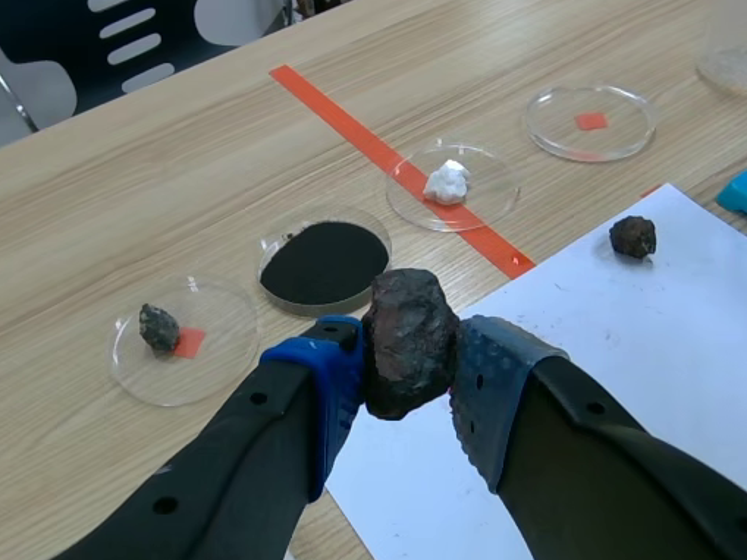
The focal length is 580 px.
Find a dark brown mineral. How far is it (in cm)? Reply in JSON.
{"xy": [157, 326], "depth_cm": 32.9}
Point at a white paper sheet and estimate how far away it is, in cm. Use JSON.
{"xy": [693, 333], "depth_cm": 31.0}
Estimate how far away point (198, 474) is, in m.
0.08
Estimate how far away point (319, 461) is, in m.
0.12
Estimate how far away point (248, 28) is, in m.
1.18
